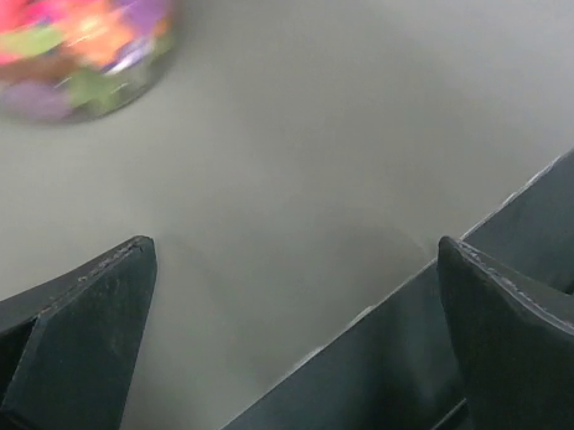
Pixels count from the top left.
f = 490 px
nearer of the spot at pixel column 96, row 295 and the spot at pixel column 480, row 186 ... The spot at pixel column 96, row 295.
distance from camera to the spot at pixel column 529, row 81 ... 16.2 centimetres.
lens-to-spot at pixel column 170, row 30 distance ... 16.5 centimetres.
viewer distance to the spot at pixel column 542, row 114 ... 15.8 centimetres.
